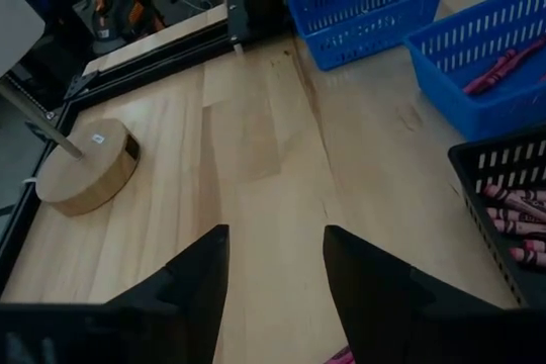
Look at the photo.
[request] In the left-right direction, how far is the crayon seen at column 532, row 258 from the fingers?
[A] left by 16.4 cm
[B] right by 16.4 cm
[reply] [B]
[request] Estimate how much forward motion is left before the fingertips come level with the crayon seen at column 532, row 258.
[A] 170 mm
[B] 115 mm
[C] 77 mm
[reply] [C]
